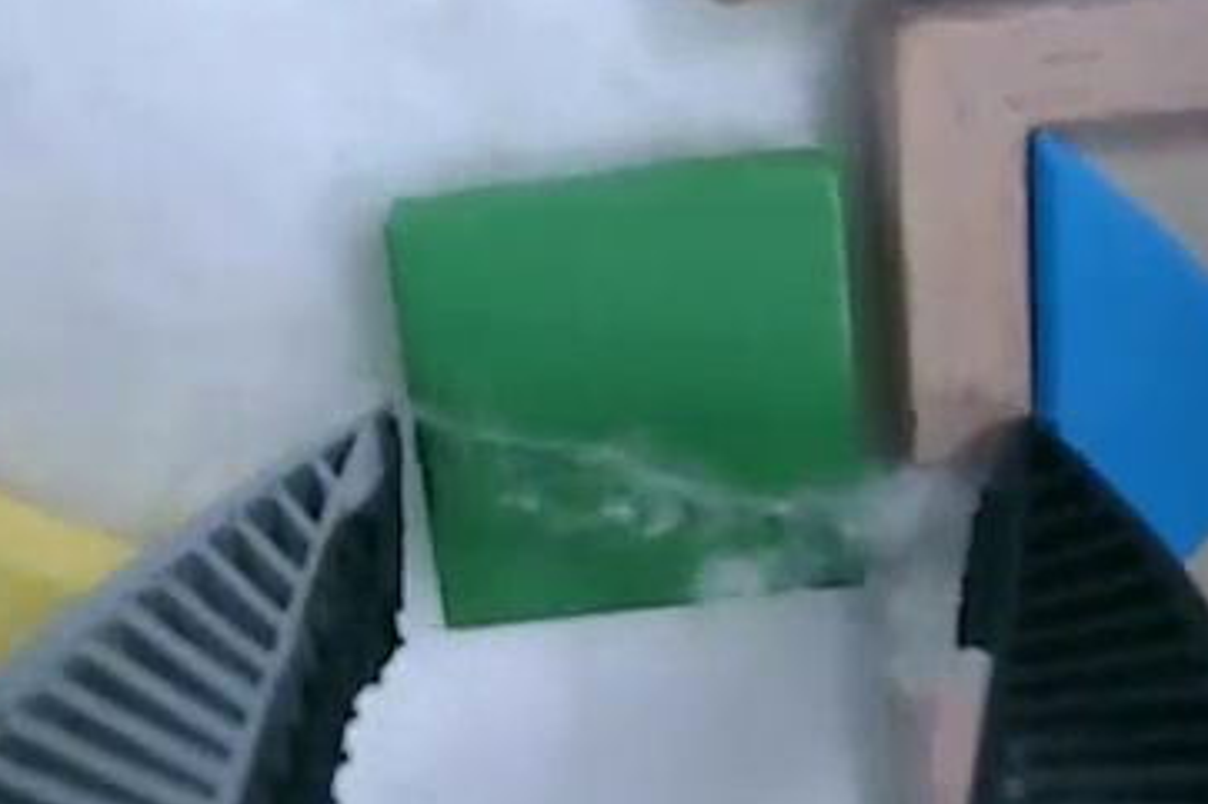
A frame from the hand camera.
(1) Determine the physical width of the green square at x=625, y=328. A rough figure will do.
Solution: About 4 cm across.
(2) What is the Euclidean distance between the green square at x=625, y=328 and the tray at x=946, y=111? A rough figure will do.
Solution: approx 3 cm
